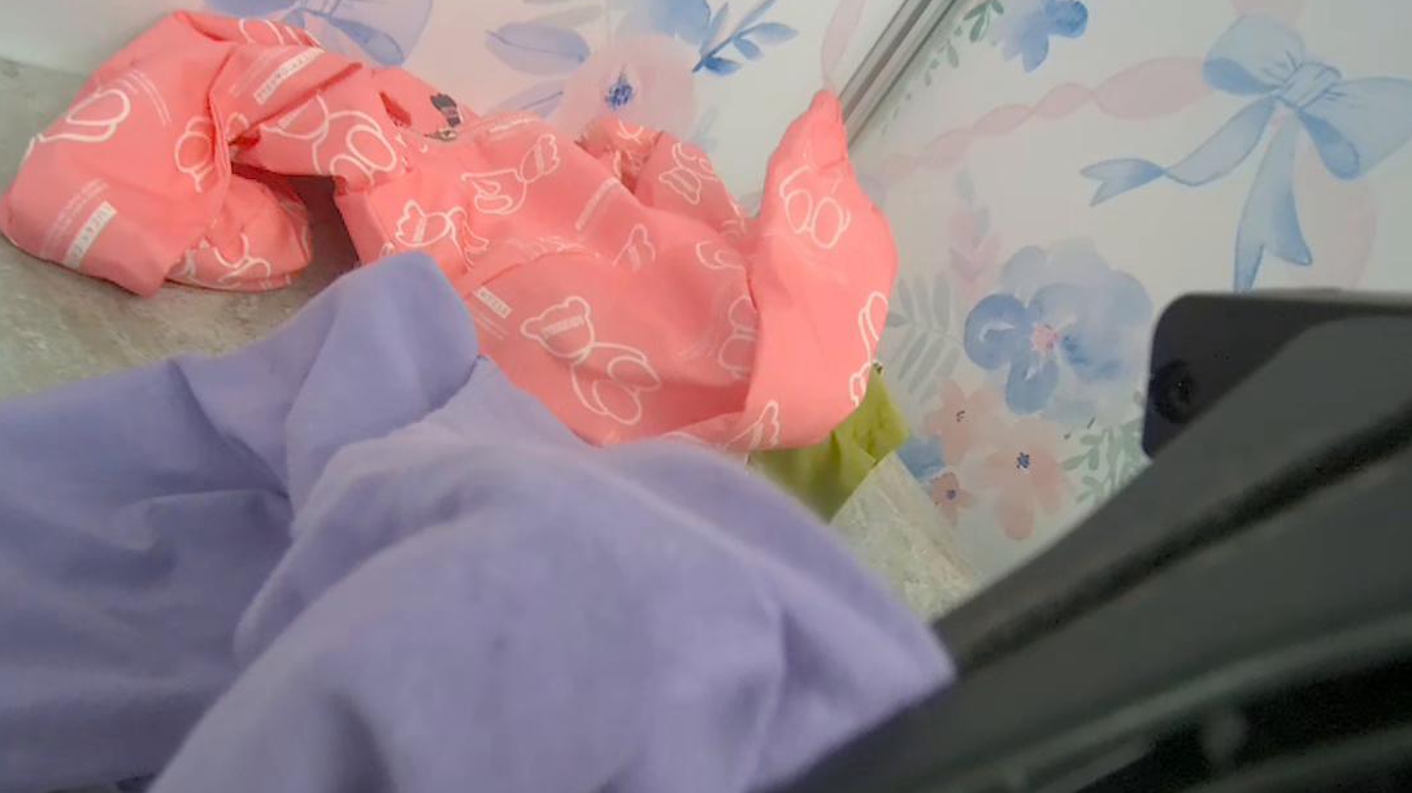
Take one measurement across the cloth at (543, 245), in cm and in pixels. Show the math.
Real size ≈ 38.5 cm
Opposite edges: (16, 177), (890, 291)
Apparent size = √((890 − 16)² + (291 − 177)²) = 881 px
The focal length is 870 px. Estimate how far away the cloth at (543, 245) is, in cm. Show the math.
Distance from the camera = focal length × real size / apparent size = 870 × 38.5 / 881 = 38.0 cm
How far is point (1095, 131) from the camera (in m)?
0.712
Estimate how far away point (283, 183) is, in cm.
45.6
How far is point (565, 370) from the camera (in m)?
0.394
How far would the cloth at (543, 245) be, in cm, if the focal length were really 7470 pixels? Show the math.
Distance from the camera = focal length × real size / apparent size = 7470 × 38.5 / 881 = 326.4 cm
